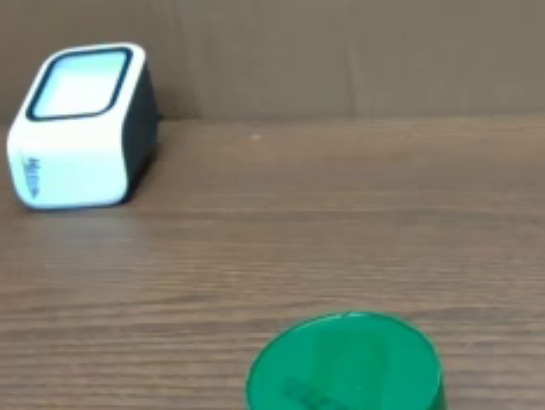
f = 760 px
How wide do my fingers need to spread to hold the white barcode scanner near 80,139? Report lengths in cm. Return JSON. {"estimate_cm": 10.6}
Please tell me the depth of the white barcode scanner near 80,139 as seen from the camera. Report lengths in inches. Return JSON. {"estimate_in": 21.6}
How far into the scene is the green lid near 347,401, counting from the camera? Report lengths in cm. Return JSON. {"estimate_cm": 24.1}
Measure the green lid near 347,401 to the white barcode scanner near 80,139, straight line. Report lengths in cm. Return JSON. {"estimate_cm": 37.2}
